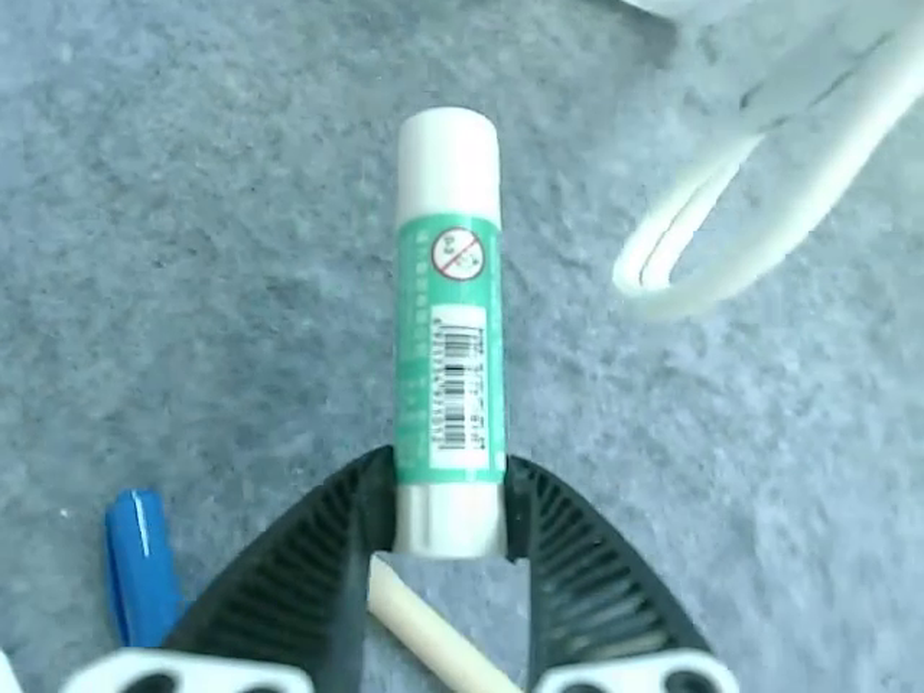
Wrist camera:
Query: Can I get the width of the glue stick at column 451, row 448? No need to be exact.
Result: 0.02 m
Query: Find the distance between the glue stick at column 451, row 448 and the camera. No need to be exact.
Result: 0.12 m
Query: Length of the glue stick at column 451, row 448 (longest side)? No need to be exact.
Result: 0.08 m
Query: How far into the scene is the blue pen at column 142, row 585, counting from the camera? No need to be exact.
Result: 0.15 m
